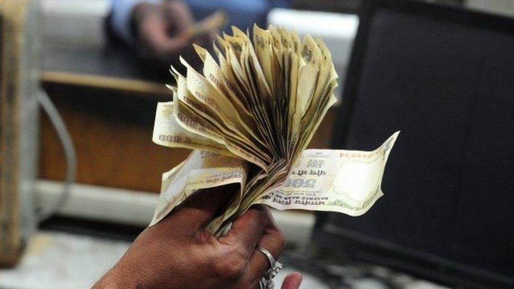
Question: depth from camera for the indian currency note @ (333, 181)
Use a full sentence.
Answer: The camera sees the indian currency note @ (333, 181) at a depth of 38.8 inches.

